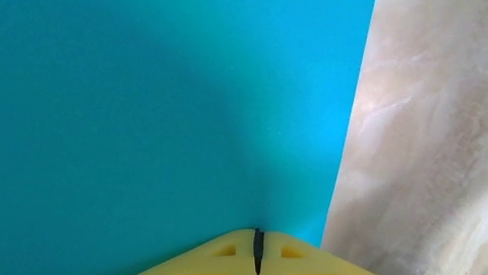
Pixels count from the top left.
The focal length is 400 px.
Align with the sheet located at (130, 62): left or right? Left
